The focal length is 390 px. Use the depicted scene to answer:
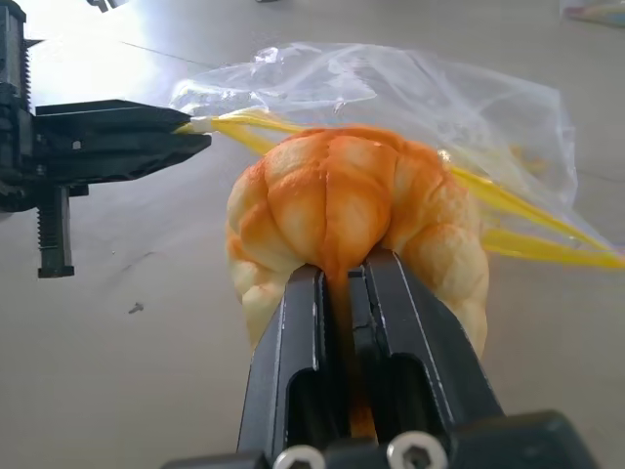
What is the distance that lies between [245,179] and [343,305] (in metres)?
0.045

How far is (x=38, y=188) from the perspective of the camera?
154 mm

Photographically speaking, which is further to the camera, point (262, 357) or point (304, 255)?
point (304, 255)

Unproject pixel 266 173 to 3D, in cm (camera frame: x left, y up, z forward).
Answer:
(1.1, 1.6, 10.1)

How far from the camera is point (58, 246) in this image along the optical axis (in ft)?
0.517

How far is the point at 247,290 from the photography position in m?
0.105

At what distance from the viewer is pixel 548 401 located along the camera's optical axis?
0.138 metres

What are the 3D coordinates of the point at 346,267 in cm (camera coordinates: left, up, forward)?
(-0.8, -0.7, 8.7)

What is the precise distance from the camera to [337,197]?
89mm

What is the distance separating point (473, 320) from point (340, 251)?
0.039m

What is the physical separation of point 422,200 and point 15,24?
0.579ft

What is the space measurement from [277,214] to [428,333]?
0.151 ft

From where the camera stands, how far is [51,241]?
15.7 centimetres

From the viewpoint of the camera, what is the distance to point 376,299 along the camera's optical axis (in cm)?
7.0

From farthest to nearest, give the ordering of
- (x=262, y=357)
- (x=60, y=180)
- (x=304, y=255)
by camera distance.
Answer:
(x=60, y=180), (x=304, y=255), (x=262, y=357)

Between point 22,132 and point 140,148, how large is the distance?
4.1 centimetres

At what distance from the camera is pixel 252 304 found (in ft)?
0.327

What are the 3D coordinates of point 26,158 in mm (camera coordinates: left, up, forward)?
(107, 29, 145)

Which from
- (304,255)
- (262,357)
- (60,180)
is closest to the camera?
(262,357)

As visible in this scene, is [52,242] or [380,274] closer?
[380,274]

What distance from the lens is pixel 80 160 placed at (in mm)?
155

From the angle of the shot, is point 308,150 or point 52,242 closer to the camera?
point 308,150
